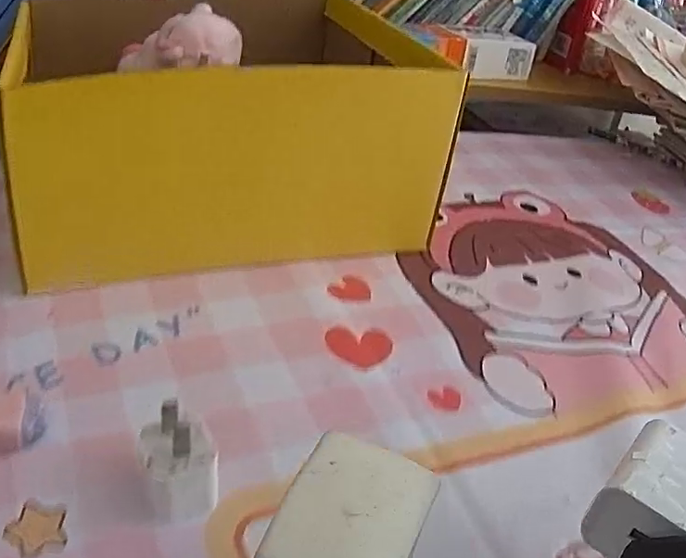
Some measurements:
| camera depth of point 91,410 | 28.6 centimetres |
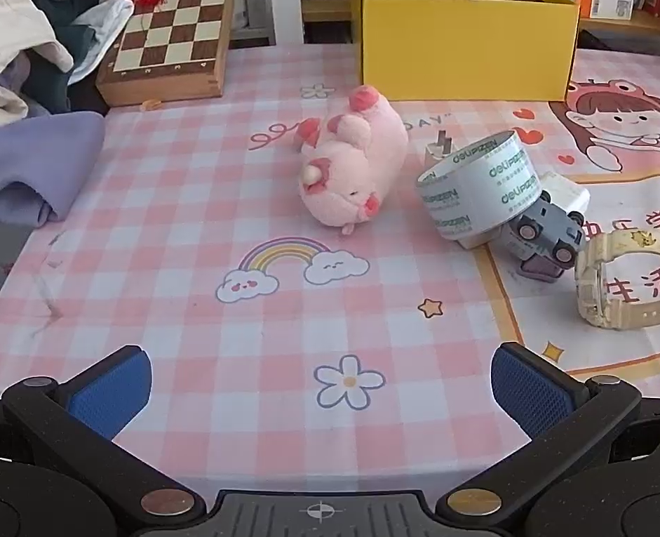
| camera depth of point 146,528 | 5.7 centimetres |
